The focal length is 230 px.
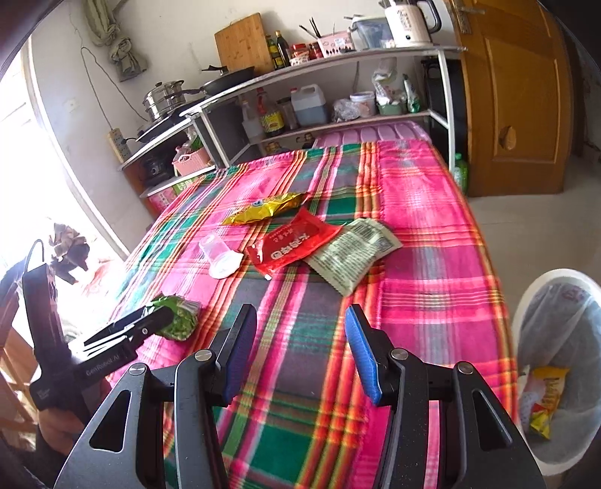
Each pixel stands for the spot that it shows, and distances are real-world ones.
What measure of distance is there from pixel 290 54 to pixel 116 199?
1.280 meters

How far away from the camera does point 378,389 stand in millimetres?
65

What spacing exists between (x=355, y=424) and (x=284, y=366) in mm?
70

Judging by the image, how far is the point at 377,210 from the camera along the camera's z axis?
10.00 inches

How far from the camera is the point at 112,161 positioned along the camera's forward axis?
3.142ft

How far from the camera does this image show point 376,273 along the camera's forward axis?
0.642ft

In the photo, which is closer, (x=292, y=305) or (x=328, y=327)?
(x=328, y=327)

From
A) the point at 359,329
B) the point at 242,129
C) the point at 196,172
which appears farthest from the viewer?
the point at 242,129

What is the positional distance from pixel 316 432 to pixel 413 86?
125.9 cm

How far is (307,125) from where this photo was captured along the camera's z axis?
3.520 ft

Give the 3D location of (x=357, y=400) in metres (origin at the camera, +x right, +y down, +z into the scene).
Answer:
(0.038, 0.096, 0.126)

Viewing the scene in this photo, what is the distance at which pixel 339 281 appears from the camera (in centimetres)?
19.8

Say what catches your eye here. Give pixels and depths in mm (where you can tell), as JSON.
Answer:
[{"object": "red wrapper", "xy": [293, 245], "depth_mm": 251}, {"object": "lined white bin", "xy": [560, 376]}, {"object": "yellow wrapper", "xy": [545, 403]}]

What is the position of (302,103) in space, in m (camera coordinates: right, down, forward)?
(0.019, -0.736, 0.969)

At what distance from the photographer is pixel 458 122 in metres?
0.734

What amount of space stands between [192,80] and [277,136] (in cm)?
73.4

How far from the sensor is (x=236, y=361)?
8.0 centimetres

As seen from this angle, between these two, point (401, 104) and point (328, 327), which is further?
point (401, 104)
